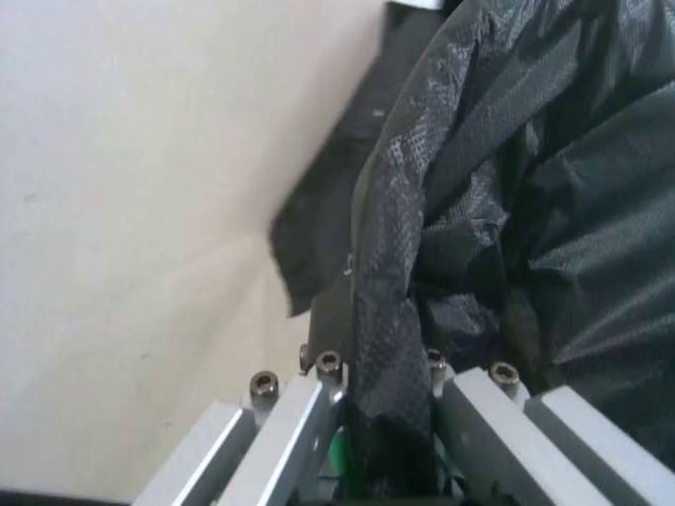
[INFO] the spot at pixel (37, 200) distance from lens (cm): 29.8
[INFO] how much farther the spot at pixel (43, 485) is than the spot at pixel (238, 196) (cm): 6.0
[INFO] more distant of the spot at pixel (58, 464) / the spot at pixel (42, 204): spot at pixel (58, 464)
[INFO] closer one (the spot at pixel (18, 32), the spot at pixel (183, 244)): spot at pixel (18, 32)
